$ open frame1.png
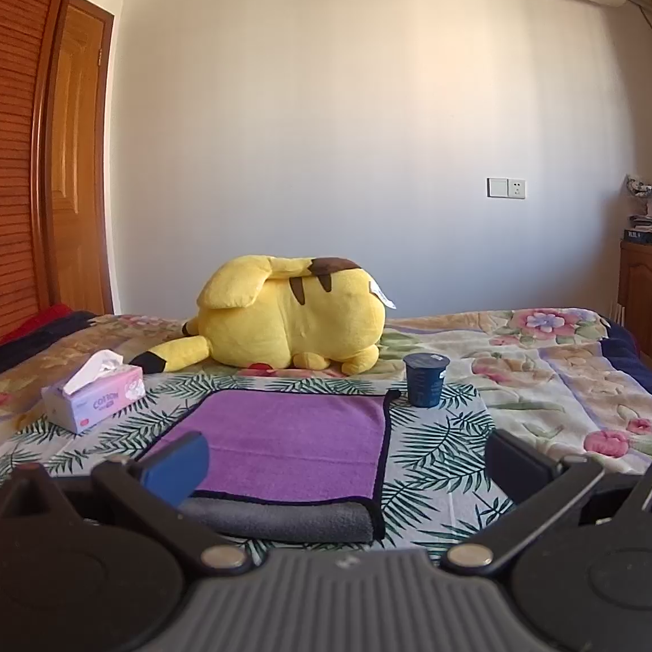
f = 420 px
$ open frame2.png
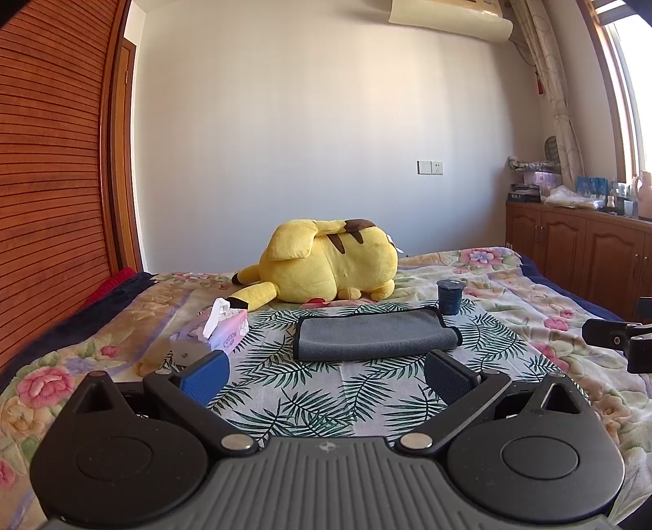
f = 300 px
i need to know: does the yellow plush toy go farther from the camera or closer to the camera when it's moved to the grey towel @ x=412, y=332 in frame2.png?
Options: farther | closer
closer
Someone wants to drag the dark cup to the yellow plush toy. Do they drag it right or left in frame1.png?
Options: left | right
left
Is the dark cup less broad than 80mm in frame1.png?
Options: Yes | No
Yes
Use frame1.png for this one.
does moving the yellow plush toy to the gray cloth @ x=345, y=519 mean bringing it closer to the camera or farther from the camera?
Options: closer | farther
closer
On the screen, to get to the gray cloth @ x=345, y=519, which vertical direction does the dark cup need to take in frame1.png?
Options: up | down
down
